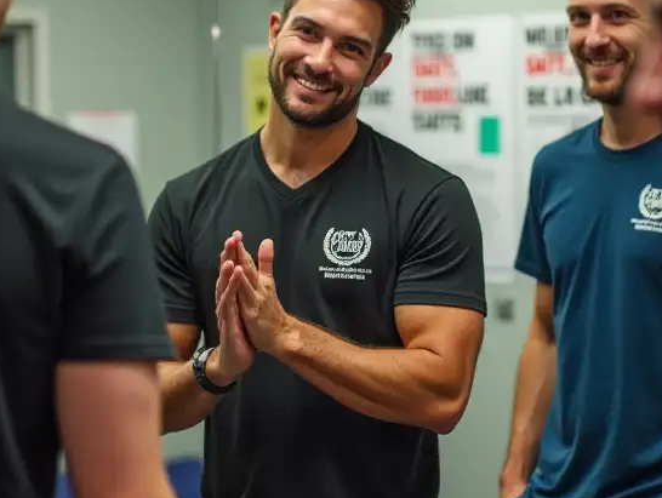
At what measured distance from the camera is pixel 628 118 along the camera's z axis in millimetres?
3174

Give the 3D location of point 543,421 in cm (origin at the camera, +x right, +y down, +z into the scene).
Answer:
(35, 28, 327)

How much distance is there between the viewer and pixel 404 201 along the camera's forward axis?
286cm

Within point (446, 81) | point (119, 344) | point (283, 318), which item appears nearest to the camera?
point (119, 344)

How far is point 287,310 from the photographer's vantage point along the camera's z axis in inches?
111

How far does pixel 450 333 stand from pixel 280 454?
0.29 metres

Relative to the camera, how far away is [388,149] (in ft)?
9.65

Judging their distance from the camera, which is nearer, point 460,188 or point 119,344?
point 119,344

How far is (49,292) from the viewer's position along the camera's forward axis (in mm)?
1694

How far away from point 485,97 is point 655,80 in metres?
2.00

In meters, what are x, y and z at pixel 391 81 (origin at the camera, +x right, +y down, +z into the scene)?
(0.10, -0.27, 3.20)

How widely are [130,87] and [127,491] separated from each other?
1.38 m

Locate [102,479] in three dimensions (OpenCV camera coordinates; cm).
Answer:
(-19, 20, 171)

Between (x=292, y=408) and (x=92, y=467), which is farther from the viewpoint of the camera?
(x=292, y=408)

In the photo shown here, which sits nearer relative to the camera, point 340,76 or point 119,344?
point 119,344

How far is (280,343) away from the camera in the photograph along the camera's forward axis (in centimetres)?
268

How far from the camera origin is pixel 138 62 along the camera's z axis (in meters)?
3.01

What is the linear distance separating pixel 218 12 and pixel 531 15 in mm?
627

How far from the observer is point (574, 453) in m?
3.10

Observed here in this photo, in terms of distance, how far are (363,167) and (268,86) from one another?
0.20 meters

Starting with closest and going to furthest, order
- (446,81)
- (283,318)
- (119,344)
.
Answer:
(119,344) → (283,318) → (446,81)

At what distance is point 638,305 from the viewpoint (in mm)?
3064

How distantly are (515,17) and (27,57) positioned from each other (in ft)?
2.95
